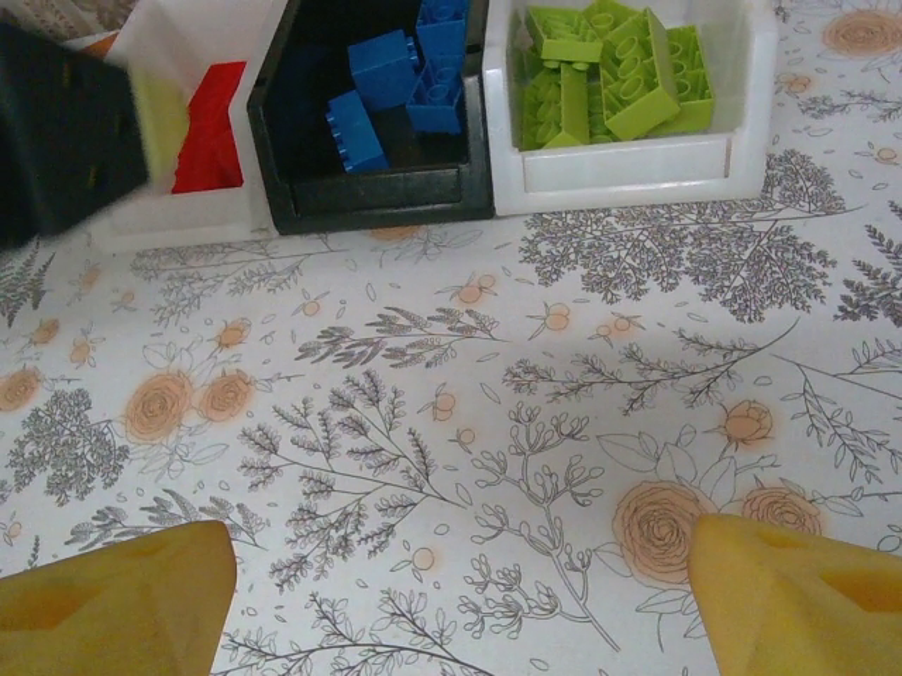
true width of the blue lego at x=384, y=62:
4 centimeters
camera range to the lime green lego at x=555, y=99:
29 centimeters
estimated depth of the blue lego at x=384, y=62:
34 centimeters
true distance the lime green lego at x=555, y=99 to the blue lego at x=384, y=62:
12 centimeters
